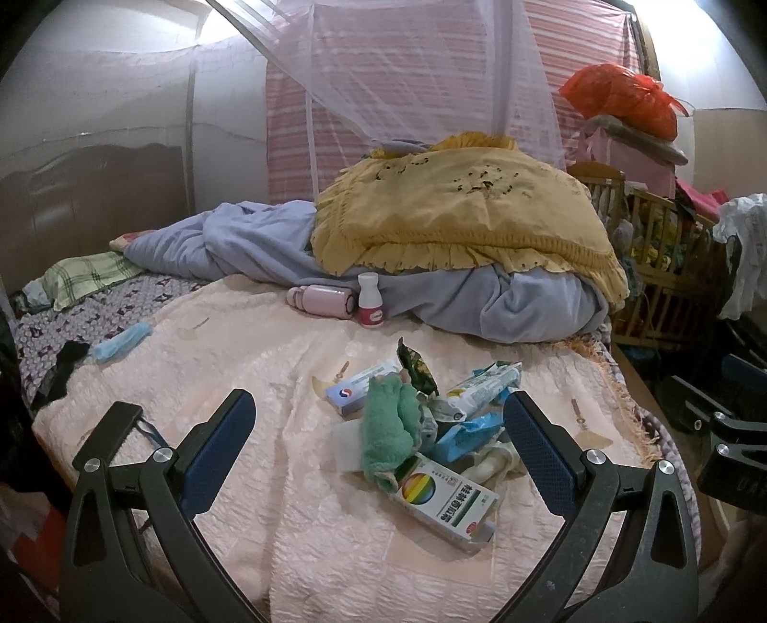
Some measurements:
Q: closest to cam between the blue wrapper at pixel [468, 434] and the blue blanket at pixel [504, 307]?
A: The blue wrapper.
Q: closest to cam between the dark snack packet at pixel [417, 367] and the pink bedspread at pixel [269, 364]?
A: The dark snack packet.
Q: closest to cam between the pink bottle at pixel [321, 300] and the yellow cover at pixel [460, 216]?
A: The yellow cover.
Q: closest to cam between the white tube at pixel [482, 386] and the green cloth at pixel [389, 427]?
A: The green cloth.
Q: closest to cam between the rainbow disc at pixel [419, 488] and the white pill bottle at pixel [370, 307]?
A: The rainbow disc.
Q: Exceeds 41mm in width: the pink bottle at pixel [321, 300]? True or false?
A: True.
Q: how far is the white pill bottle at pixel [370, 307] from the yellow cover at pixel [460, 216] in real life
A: 249mm.
